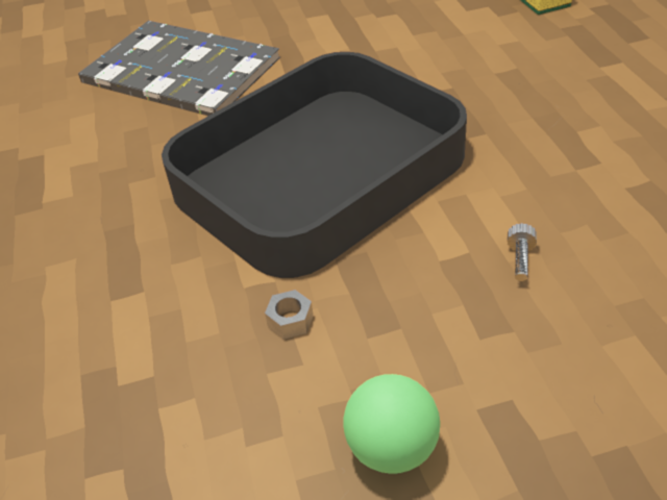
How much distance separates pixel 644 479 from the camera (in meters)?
0.574

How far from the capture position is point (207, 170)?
2.891ft

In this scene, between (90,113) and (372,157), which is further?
(90,113)

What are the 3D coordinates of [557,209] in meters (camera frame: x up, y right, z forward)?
(0.042, 0.235, 0.794)

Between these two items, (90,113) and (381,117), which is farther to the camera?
(90,113)

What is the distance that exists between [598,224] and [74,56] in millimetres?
771

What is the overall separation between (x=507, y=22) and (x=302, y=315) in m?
0.613

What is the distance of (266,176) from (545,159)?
318 mm

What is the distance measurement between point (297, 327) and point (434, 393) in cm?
13.8

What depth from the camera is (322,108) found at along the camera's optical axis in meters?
0.953

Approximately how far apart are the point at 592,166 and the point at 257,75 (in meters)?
0.453

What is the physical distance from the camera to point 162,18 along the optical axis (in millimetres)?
1166

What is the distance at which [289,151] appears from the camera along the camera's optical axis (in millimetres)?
895

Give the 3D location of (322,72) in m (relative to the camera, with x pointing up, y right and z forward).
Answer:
(0.224, -0.014, 0.950)

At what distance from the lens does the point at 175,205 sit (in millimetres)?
845

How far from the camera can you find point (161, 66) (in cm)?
103.5

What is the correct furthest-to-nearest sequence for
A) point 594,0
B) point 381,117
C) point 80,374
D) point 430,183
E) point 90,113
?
point 594,0
point 90,113
point 381,117
point 430,183
point 80,374

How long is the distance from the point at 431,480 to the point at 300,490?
0.336 ft

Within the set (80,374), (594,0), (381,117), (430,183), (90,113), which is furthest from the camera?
(594,0)

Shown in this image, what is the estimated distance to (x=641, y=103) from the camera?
916mm

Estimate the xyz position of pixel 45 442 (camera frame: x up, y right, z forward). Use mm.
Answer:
(-162, -243, 637)

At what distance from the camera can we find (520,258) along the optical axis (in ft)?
2.364
